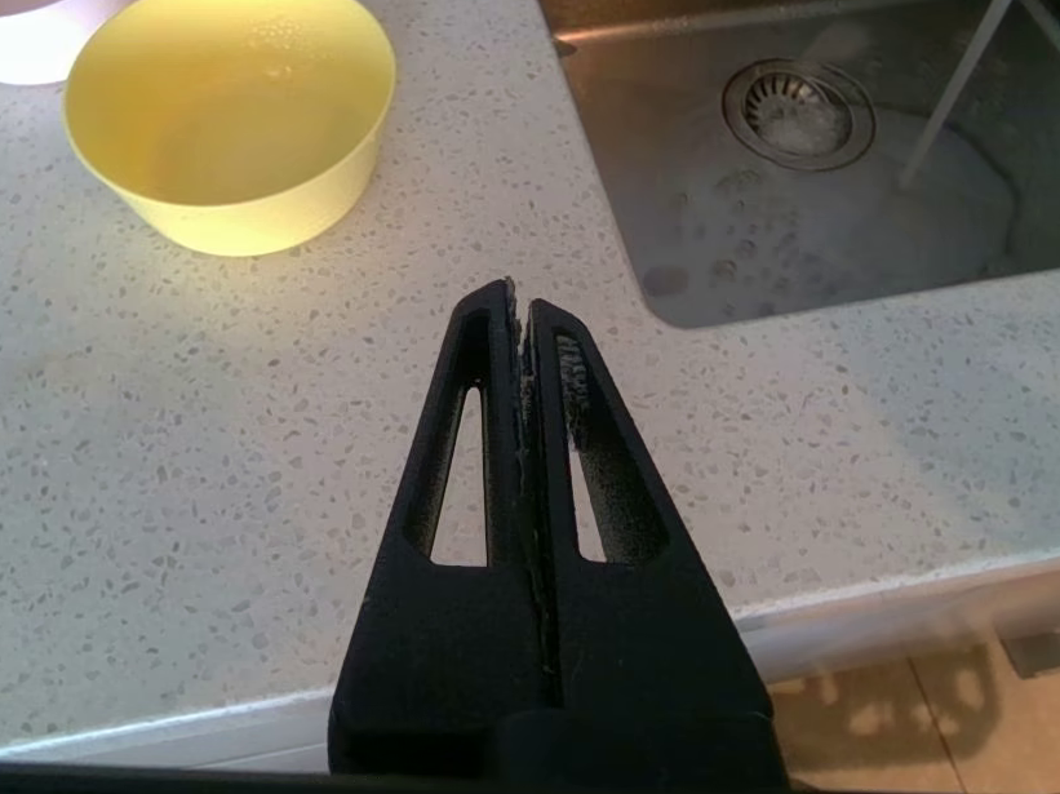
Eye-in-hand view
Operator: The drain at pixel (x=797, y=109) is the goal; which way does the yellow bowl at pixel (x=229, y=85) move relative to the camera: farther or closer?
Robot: Farther.
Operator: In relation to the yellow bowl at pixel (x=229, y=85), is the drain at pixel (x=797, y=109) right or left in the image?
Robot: Right.
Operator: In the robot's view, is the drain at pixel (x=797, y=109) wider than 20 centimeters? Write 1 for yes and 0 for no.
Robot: 0
